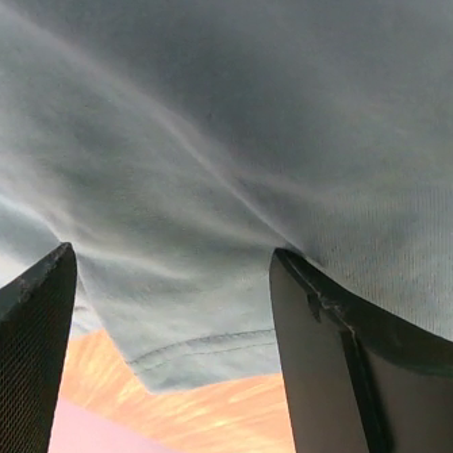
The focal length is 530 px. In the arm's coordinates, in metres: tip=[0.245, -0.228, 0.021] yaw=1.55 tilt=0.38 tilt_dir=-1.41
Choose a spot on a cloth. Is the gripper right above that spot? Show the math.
Cloth: at (175, 70)
Going straight down, the gripper lands at: (185, 238)
Error right in the picture ≈ -0.003 m
Error up in the picture ≈ 0.059 m
Picture right, in the arm's axes = (cos(yaw), sin(yaw)) = (cos(1.55), sin(1.55)) = (0.021, 1.000)
Picture up, in the arm's axes = (-sin(yaw), cos(yaw)) = (-1.000, 0.021)
Move = error right × picture right + error up × picture up = -0.003 × (0.021, 1.000) + 0.059 × (-1.000, 0.021) = (-0.059, -0.002) m
New position = tip + move = (0.245, -0.228) + (-0.059, -0.002) = (0.186, -0.230) m
Length of the move = √((-0.059)² + (-0.002)²) = 0.059 m
Lined up (within 0.02 m)? 0.059 ≥ 0.02, so no
